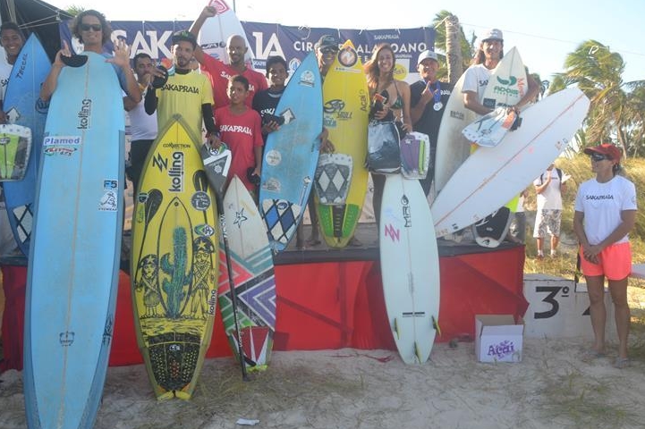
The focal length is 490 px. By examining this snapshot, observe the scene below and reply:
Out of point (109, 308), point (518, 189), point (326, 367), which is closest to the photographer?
point (109, 308)

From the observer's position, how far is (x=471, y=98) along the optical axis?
3.93 meters

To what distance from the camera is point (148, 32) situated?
588 cm

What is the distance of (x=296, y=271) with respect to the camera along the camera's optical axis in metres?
3.32

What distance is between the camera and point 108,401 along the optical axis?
2.67 metres

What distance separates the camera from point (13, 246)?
3404mm

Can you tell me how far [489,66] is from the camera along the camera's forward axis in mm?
4067

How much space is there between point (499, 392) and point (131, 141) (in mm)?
2928

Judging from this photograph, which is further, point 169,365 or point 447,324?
point 447,324

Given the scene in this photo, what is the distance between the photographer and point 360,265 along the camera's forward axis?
3.43m

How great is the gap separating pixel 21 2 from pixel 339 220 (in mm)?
4334

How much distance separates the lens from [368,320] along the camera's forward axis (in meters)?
3.46

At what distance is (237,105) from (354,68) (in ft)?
3.63

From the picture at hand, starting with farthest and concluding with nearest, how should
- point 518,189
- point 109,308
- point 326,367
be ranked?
point 518,189
point 326,367
point 109,308

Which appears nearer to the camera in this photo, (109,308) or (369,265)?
(109,308)

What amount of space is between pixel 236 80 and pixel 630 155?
582 inches

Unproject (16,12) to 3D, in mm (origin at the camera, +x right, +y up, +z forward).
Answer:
(-3347, 2216, 5225)

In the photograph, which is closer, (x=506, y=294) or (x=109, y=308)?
(x=109, y=308)

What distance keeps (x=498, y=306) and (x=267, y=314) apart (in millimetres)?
1734

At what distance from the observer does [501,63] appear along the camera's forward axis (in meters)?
3.99

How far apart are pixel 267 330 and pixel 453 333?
140 centimetres

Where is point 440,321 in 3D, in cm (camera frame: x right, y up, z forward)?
(86, -78, 359)

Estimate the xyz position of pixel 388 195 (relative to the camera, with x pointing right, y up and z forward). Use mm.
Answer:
(478, 140, 3541)
